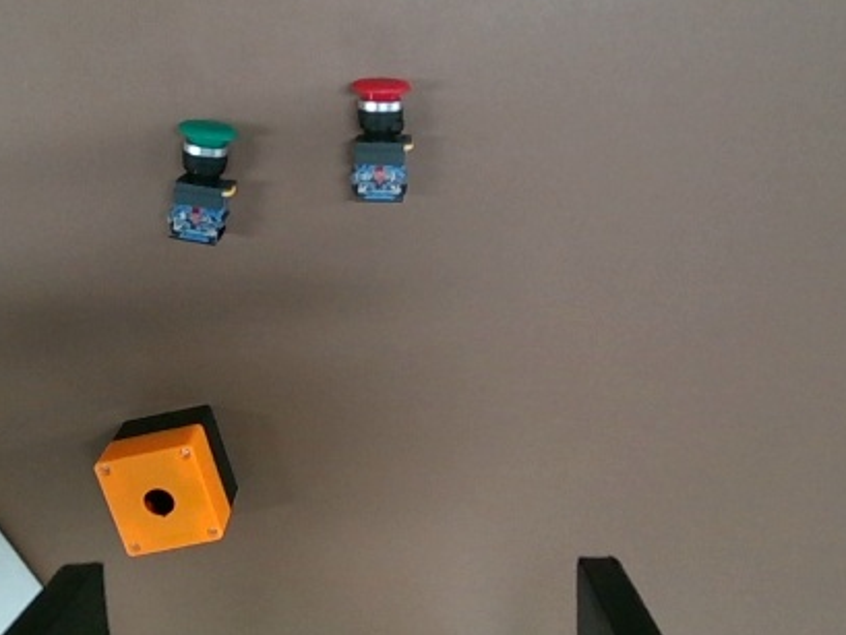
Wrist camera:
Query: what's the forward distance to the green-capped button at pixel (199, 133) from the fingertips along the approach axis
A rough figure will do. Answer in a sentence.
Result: Looking down the gripper's axis, the fingertips are behind the green-capped button at pixel (199, 133) by 15 in.
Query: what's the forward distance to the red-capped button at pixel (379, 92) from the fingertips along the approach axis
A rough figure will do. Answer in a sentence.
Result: Looking down the gripper's axis, the fingertips are behind the red-capped button at pixel (379, 92) by 14 in.
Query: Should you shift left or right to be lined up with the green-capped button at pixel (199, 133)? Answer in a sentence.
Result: The green-capped button at pixel (199, 133) is positioned to the gripper's left.
